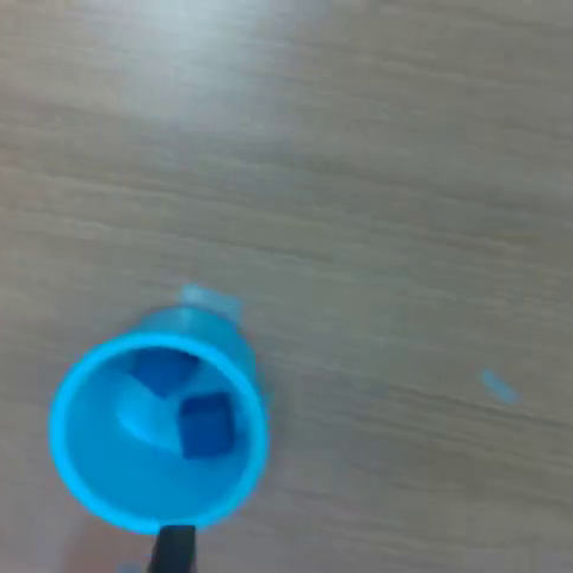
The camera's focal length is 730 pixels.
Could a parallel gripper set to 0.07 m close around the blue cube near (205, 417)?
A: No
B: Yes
B
